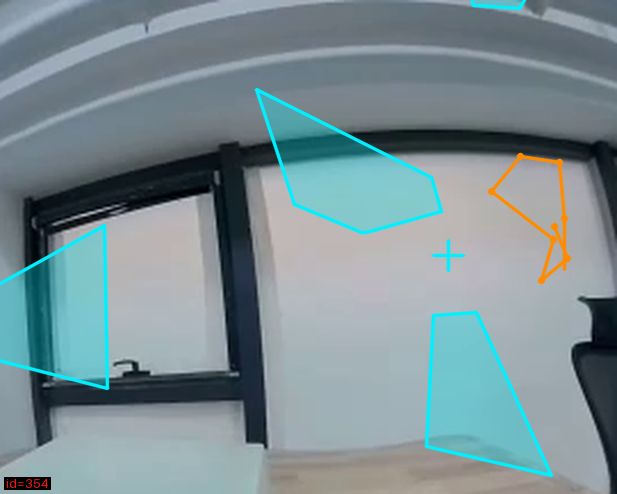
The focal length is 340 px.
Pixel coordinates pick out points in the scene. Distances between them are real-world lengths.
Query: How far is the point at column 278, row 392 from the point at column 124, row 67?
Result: About 1205 millimeters
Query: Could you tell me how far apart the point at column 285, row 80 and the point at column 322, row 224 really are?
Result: About 478 millimeters
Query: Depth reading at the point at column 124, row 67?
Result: About 1037 millimeters
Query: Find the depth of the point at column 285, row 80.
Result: About 1112 millimeters
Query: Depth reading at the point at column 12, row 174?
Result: About 1015 millimeters
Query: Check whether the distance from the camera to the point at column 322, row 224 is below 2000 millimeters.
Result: Yes
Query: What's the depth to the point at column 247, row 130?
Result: About 1231 millimeters
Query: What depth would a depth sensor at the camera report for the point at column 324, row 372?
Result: About 1140 millimeters
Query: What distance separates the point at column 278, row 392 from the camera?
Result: About 1103 millimeters
